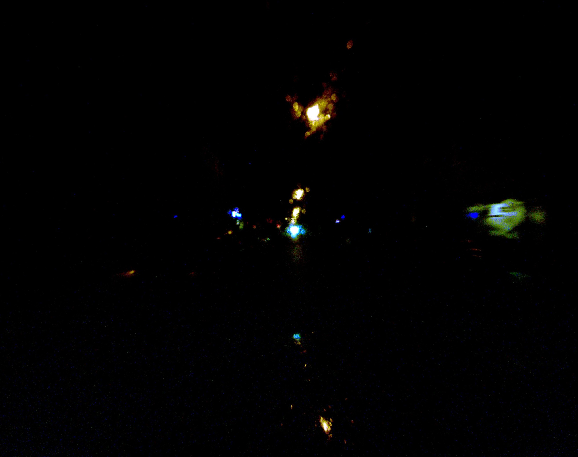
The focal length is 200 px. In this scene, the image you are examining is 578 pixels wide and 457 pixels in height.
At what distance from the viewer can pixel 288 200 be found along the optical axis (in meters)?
42.0

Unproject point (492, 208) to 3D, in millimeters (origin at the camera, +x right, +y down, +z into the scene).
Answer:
(10844, -1208, 10859)

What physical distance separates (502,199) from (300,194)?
105 feet

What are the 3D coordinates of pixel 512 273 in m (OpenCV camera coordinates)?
(4.72, 0.90, 4.31)

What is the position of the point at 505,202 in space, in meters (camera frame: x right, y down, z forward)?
(9.53, -1.23, 8.99)

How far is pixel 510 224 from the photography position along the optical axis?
869 cm

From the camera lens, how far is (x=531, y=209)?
839cm

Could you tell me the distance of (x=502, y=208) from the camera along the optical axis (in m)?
10.8

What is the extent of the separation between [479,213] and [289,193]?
35.4 meters

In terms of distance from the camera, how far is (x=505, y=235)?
29.2 ft

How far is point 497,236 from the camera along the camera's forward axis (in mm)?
9401

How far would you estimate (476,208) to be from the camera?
35.7ft

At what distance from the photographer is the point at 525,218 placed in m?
8.12

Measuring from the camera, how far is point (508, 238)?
8.77m
